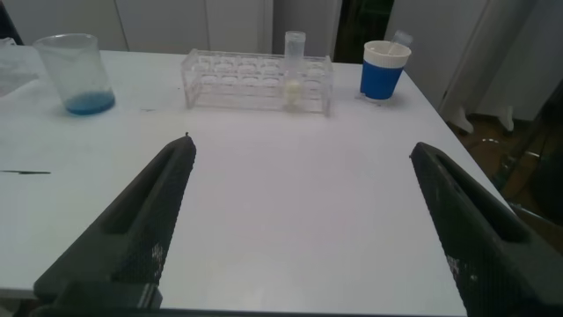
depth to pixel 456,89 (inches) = 59.7
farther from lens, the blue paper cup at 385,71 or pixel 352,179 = blue paper cup at 385,71
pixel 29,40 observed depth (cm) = 124.0
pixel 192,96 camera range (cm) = 47.1
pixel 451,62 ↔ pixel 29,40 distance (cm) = 197.6
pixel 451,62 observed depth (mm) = 1429
